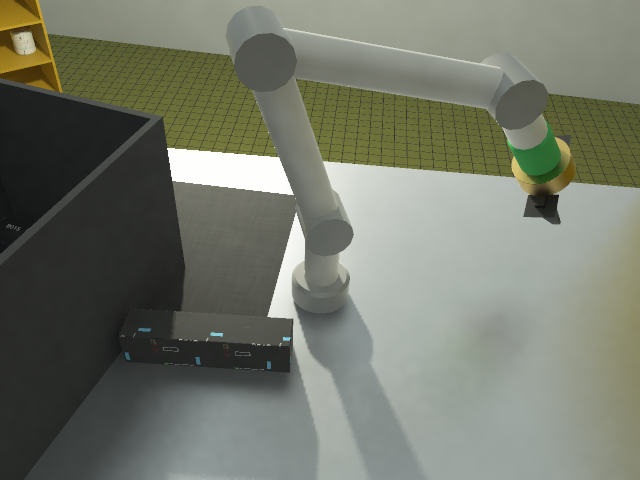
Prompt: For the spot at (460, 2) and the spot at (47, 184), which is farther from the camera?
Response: The spot at (460, 2).

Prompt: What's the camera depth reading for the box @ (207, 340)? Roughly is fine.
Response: Approximately 66 cm.

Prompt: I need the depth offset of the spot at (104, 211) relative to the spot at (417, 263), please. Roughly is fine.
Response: Approximately -22 cm.

